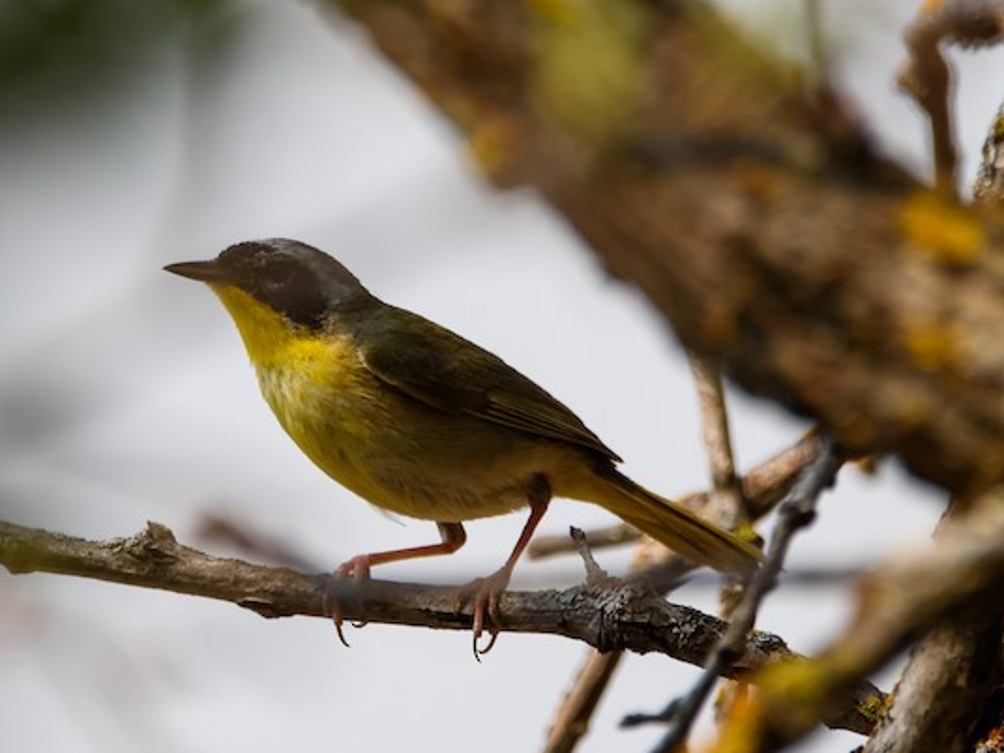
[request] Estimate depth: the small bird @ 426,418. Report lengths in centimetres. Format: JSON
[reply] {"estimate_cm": 43.5}
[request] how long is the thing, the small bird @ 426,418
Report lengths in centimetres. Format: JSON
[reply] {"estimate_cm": 11.5}
